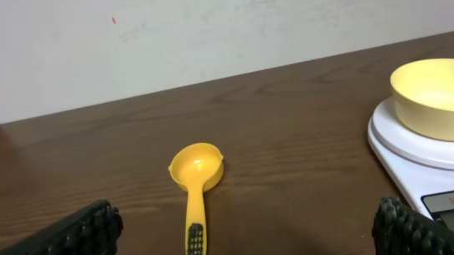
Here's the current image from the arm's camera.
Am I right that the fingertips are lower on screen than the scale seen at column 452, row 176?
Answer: yes
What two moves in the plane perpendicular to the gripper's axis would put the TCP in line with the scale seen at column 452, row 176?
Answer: right by 19.6 cm and down by 9.0 cm
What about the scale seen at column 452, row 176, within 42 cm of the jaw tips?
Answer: yes
